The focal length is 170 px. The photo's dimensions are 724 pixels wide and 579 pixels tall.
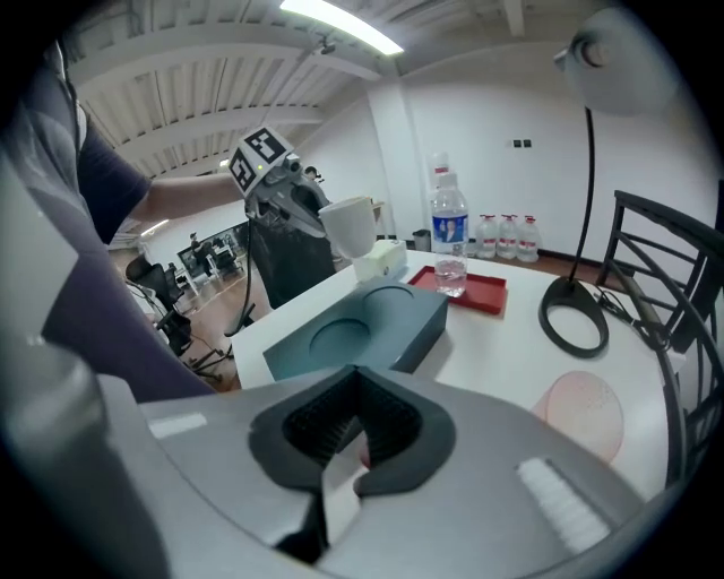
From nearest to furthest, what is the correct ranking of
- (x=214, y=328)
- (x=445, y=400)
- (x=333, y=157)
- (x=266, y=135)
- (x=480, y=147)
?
(x=445, y=400) < (x=266, y=135) < (x=480, y=147) < (x=214, y=328) < (x=333, y=157)

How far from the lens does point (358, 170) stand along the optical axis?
2.81 m

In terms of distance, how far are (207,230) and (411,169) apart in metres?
5.19

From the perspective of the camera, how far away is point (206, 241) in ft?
12.22

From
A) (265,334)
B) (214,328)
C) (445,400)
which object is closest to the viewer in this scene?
(445,400)

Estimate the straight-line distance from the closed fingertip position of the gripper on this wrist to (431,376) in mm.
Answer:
160

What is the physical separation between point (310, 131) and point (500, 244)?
4153mm

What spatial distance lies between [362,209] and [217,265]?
5.56m

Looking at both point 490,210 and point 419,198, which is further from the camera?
point 419,198

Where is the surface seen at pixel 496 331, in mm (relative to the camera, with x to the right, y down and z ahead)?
(222, 78, 229)

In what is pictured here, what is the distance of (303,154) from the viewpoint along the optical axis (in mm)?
3360

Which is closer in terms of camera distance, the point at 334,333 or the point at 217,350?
the point at 334,333

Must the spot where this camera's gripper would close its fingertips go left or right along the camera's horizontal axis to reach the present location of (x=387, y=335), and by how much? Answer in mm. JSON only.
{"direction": "right", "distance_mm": 41}

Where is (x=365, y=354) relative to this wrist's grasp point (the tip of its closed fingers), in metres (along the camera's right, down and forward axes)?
(0.014, 0.027, 0.077)

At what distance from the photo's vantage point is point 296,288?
943 millimetres

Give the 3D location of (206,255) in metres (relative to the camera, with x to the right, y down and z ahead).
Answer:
(-4.308, -0.811, 3.805)

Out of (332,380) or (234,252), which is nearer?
(332,380)

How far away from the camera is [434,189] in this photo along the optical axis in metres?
1.96

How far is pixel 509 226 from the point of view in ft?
5.23

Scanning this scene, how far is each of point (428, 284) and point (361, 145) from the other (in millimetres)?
3201

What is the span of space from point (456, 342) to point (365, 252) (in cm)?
19.9

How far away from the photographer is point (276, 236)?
0.84m

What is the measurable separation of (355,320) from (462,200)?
0.26 meters

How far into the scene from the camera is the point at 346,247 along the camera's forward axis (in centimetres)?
24.3

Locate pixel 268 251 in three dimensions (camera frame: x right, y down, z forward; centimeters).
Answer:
(-49.5, -17.6, 85.6)

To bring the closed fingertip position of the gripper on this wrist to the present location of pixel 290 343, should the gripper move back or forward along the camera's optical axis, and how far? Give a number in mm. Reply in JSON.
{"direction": "forward", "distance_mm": 117}

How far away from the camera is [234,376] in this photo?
4.027 feet
